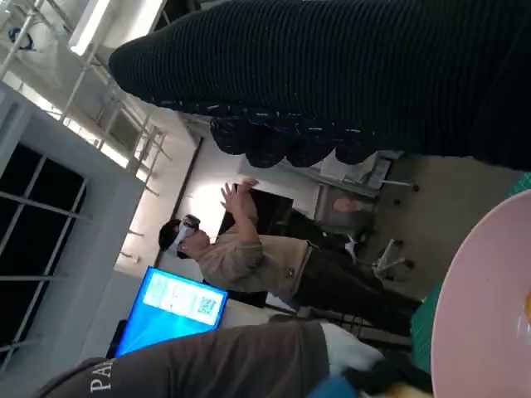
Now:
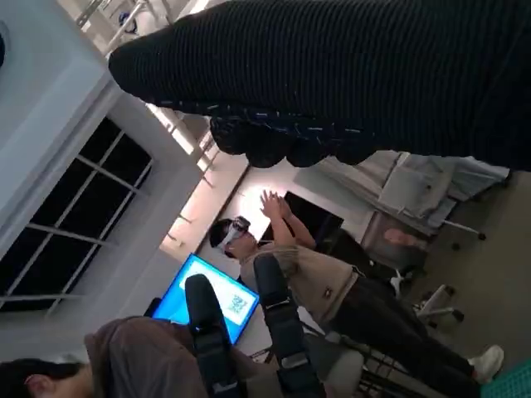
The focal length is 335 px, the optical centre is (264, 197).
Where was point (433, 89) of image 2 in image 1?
on the gripper
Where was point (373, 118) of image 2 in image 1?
on the gripper
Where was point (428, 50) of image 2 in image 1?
on the gripper
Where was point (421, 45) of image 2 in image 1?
on the gripper
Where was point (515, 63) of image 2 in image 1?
on the gripper
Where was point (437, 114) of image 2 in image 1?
on the gripper
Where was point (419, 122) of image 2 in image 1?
on the gripper
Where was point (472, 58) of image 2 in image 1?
on the gripper
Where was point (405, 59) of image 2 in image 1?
on the gripper
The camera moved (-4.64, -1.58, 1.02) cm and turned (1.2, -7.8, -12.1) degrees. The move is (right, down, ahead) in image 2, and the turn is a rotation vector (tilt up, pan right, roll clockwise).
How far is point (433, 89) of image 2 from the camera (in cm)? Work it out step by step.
In image 1: it moves with the camera, so can't triangulate
Depth by eye: about 6.4 cm
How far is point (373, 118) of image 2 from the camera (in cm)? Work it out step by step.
In image 1: it moves with the camera, so can't triangulate
Depth by eye: about 7.2 cm
